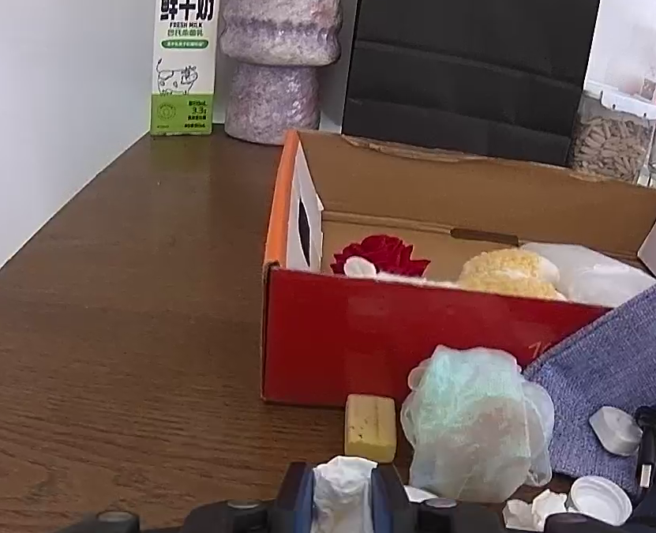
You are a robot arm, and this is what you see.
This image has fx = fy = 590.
Seen from the camera, the spot at pixel (639, 497) lies at a depth of 21.9 cm.
The photo places the spot at pixel (390, 422) at a depth of 24.9 cm.
Of the spot at pixel (251, 311) and the spot at pixel (395, 20), nearest the camera position is the spot at pixel (251, 311).
The z-distance from the camera to the spot at pixel (527, 339) is 24.7 cm.
The depth of the spot at pixel (295, 78) is 62.0 cm.
Between the spot at pixel (251, 311) and the spot at pixel (390, 422), the distance is 12.2 cm.
Seen from the camera, the spot at pixel (645, 94) lies at a depth of 66.4 cm.
distance from the spot at pixel (395, 20) to the spot at pixel (645, 94) is roughly 34.8 cm
